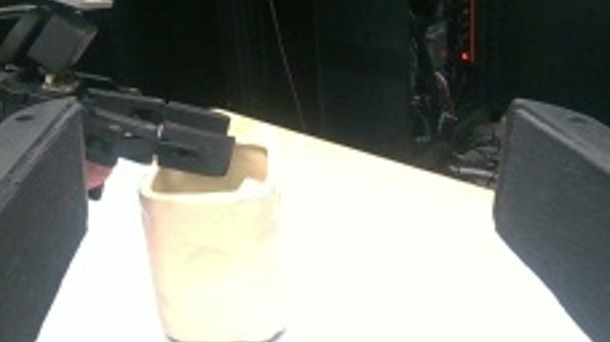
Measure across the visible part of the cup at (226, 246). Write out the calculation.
Real size ~ 7.9 cm
Edge pixels: (151, 257), (286, 238)
Size in the image = sqrt((286 - 151)**2 + (257 - 238)**2) = 136 px
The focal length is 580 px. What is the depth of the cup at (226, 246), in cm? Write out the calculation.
Depth = focal length * real size / size in the image = 580 * 7.9 / 136 = 33.7 cm
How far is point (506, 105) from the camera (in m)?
2.115
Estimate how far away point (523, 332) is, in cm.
34.6
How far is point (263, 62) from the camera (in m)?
1.687
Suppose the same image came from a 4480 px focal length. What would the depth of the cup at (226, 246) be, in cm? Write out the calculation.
Depth = focal length * real size / size in the image = 4480 * 7.9 / 136 = 260.2 cm
